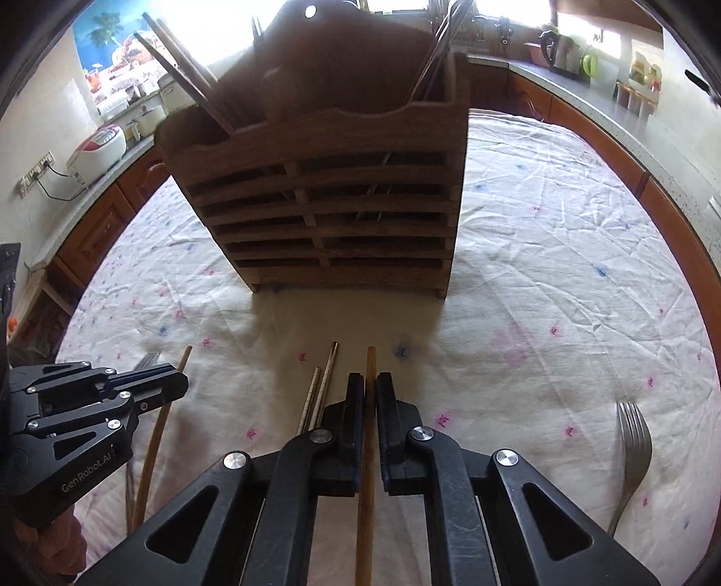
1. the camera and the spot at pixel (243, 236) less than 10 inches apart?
Yes.
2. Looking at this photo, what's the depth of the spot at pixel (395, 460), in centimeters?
About 7 centimeters.
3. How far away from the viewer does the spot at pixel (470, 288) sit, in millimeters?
About 171 millimeters.
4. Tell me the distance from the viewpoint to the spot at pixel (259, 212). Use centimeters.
About 13 centimeters.
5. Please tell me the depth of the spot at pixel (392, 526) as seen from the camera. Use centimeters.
About 10 centimeters.
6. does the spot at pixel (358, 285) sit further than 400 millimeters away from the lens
No.
